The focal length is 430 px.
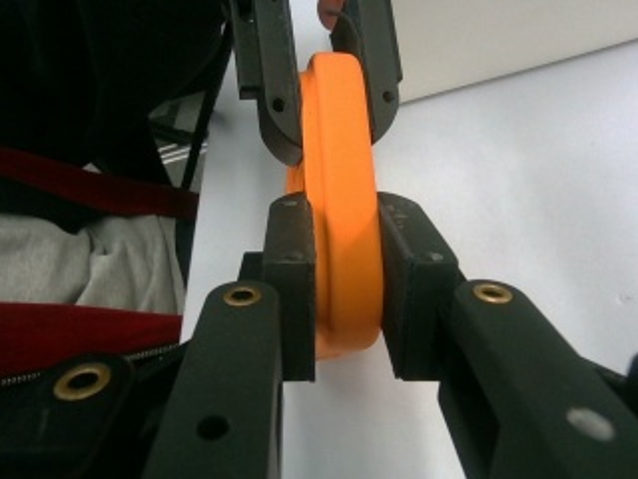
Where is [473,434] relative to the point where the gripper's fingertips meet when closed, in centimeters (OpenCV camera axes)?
(1.8, 2.4, -4.5)

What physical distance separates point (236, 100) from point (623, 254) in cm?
32.0

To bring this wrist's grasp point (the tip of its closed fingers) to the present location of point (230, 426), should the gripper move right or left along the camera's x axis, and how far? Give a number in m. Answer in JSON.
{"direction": "left", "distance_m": 0.016}

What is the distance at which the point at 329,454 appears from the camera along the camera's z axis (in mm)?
213

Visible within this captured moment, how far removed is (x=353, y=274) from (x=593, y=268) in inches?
7.63

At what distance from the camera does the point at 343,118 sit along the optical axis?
9.2cm

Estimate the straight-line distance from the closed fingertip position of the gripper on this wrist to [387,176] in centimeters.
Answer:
19.4

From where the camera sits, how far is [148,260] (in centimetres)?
37.8

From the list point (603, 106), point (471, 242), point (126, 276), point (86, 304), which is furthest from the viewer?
point (126, 276)

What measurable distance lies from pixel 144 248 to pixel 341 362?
0.231 meters

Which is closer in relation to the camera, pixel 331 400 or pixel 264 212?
pixel 331 400

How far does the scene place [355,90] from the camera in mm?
93

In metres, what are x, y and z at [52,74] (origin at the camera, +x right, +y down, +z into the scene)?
(-0.177, -0.109, 0.282)

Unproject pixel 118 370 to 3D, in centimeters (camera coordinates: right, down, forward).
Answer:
(-2.8, 1.9, 6.1)

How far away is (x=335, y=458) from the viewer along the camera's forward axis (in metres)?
0.212

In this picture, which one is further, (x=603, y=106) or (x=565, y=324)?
(x=603, y=106)

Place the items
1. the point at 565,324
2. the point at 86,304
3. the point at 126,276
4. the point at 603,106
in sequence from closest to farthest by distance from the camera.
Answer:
the point at 565,324, the point at 603,106, the point at 86,304, the point at 126,276

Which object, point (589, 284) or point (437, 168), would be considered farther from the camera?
point (437, 168)

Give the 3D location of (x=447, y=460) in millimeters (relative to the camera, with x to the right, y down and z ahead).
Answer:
(58, 100, 197)

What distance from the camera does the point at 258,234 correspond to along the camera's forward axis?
0.995 feet

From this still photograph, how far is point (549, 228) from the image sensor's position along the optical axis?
24.2 centimetres

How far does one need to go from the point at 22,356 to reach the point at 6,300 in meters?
0.052

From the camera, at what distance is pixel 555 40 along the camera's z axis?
284 mm

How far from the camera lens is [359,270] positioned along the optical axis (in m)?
0.084

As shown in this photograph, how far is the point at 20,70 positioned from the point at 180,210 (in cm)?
17.8

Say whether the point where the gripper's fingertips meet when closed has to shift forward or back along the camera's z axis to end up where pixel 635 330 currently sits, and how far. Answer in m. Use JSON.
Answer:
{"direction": "forward", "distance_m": 0.091}

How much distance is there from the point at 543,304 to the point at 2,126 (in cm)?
37.6
